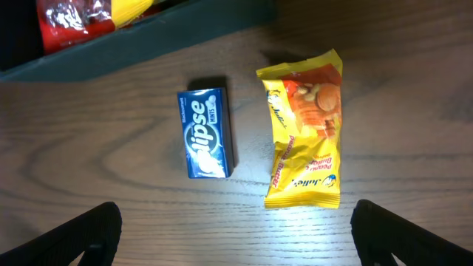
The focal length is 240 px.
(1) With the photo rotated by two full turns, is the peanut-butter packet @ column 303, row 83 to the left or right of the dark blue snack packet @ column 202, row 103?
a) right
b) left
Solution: a
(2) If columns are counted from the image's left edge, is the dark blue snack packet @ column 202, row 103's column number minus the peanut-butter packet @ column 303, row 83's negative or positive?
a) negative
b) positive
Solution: a
